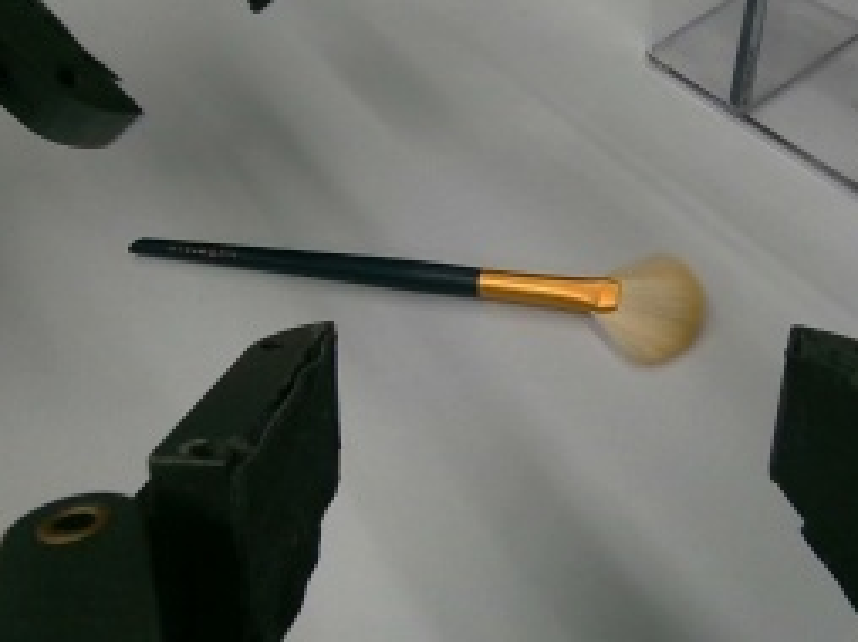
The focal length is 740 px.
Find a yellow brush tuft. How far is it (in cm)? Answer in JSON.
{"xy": [653, 326], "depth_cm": 17.4}
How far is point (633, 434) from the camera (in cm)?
16.5
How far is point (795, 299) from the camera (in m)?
0.18
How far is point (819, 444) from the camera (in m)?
0.09
